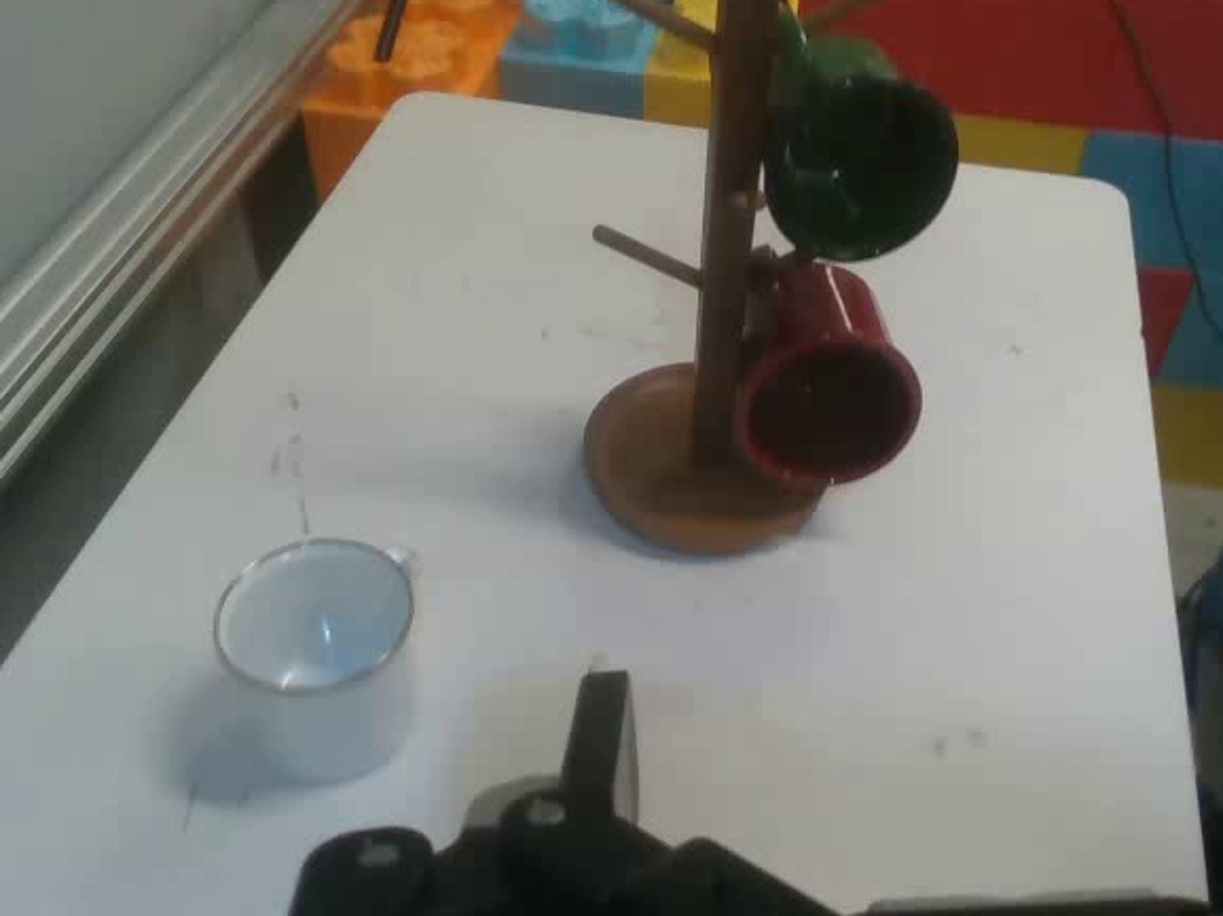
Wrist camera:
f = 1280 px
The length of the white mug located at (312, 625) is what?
0.112 meters.
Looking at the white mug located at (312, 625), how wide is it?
0.079 meters.
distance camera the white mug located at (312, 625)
0.624 meters.
